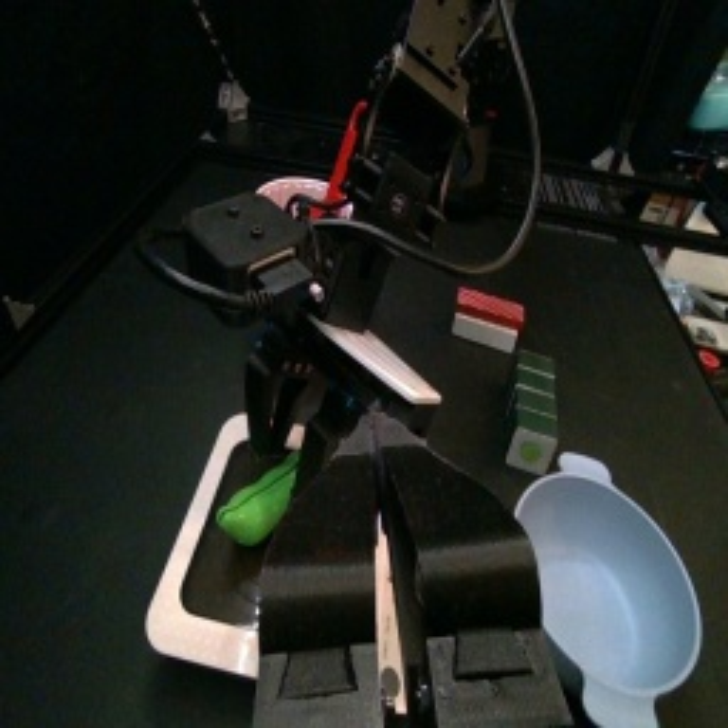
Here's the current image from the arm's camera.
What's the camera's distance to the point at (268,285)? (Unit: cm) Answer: 19.8 cm
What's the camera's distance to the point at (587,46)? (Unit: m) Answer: 0.822 m
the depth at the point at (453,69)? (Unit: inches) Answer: 10.0 in
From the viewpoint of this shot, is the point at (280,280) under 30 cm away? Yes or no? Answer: Yes
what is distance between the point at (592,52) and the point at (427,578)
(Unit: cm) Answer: 98.7 cm
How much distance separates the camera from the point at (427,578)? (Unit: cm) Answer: 6.2 cm
